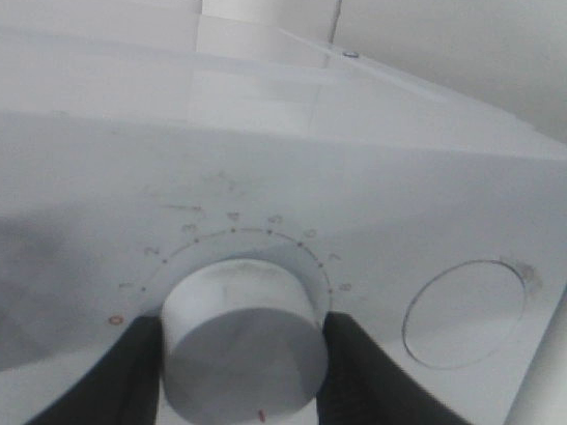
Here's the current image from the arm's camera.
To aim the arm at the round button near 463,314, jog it 2.3 inches to the right and 0.1 inches up.
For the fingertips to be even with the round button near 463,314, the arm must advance 0.5 inches.
